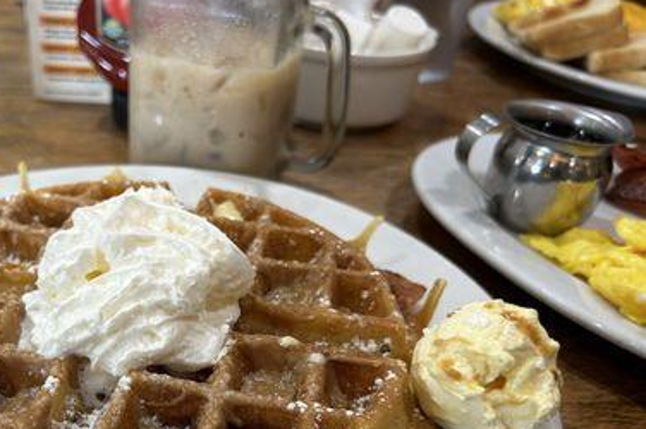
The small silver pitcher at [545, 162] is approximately 8 cm in width.
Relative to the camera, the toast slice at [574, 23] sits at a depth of 71 cm.
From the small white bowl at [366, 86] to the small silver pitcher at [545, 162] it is 15 cm.
